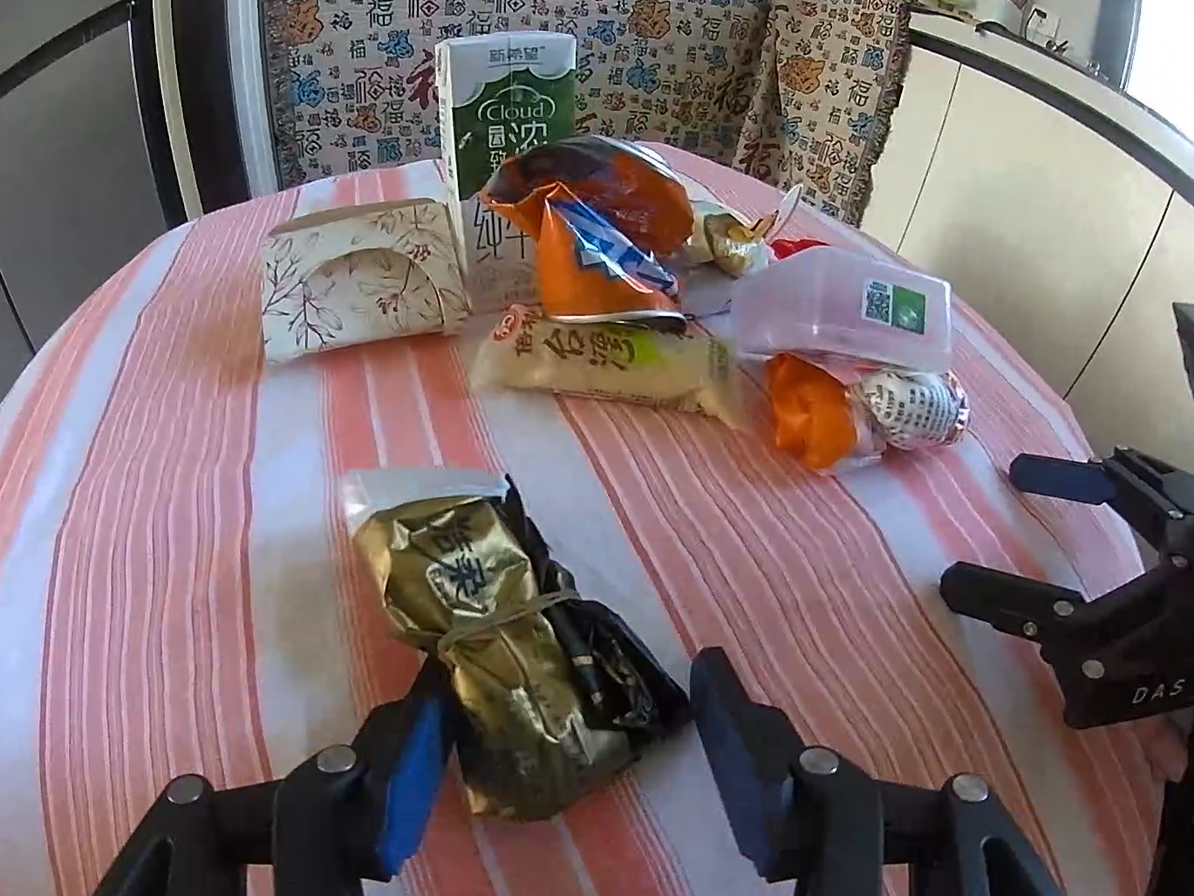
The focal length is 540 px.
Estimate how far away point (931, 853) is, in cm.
5.8
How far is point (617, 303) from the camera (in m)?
0.169
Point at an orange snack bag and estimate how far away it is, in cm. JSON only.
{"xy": [595, 232], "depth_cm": 16.1}
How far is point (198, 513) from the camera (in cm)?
15.1
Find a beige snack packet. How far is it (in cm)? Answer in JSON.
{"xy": [603, 359], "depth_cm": 18.1}
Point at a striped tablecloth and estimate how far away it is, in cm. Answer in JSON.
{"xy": [150, 522], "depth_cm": 14.6}
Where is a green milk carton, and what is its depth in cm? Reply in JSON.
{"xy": [503, 128], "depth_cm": 15.3}
